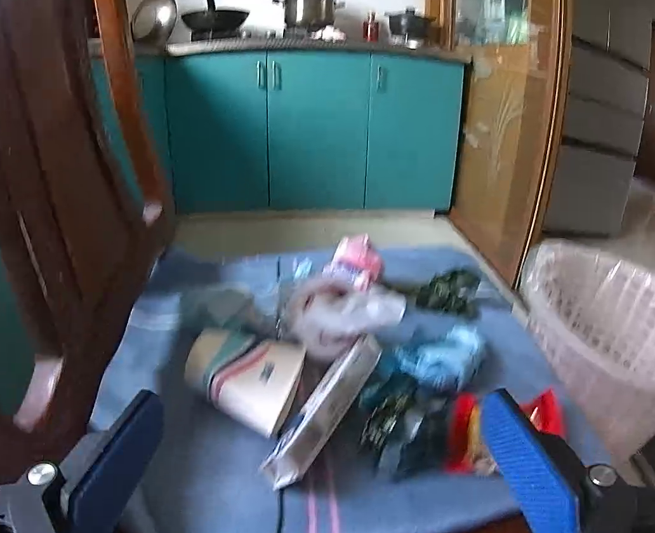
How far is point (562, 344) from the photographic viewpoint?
1.026 feet

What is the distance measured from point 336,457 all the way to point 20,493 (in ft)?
0.786

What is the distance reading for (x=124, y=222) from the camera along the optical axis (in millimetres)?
338

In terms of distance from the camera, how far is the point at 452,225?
1.762 m

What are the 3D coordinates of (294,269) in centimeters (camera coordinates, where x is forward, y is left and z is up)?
(48.1, 4.0, -0.3)

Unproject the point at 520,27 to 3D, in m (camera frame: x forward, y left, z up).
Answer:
(1.088, -0.696, 0.867)

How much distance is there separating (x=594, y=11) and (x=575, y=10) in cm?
13.0

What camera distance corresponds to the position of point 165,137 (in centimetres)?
142.2

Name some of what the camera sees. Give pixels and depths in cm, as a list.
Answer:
- blue-clothed seat [235, 505]: 22.0 cm
- white basket [616, 346]: 46.1 cm

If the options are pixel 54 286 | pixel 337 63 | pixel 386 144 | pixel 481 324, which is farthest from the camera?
pixel 386 144

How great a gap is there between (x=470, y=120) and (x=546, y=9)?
2.258 ft

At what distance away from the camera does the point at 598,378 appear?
11.00 inches

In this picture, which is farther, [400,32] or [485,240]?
[400,32]

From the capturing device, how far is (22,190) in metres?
0.185

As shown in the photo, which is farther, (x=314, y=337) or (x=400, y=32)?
(x=400, y=32)

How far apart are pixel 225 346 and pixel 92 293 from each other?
0.380 ft

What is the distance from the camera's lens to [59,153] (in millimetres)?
232

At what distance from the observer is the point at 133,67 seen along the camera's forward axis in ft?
1.228
